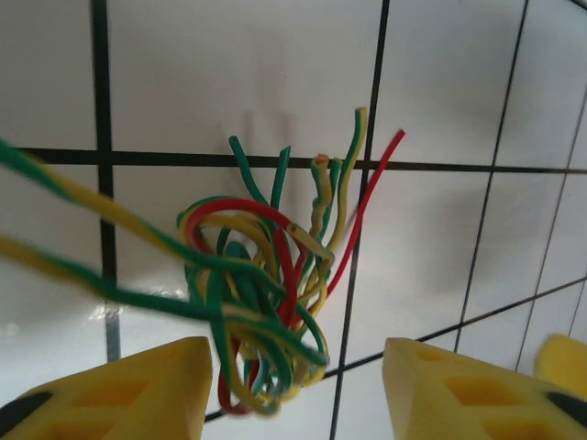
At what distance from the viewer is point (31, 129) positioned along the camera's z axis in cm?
9.0

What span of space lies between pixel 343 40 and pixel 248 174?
6.2cm

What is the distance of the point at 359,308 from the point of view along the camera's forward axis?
0.175m

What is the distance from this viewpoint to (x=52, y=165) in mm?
95

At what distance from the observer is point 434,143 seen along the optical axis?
17.5 centimetres

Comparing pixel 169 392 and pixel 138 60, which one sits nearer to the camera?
pixel 169 392

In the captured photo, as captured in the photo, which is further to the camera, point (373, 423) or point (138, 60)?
point (373, 423)

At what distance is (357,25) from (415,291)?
13.4 cm

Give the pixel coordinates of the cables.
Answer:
[267,293]

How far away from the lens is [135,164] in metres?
0.106

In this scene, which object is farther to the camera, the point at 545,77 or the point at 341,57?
the point at 545,77

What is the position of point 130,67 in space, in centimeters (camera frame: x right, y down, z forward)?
(-4.4, -4.3, 9.9)

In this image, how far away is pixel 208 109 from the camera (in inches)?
4.45

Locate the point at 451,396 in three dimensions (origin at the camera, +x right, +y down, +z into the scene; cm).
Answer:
(2.8, 3.1, 6.4)

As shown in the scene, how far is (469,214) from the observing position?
206mm

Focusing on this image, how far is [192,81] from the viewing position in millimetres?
108

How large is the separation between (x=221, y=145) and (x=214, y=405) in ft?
0.329

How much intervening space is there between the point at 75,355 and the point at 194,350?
5.2 cm
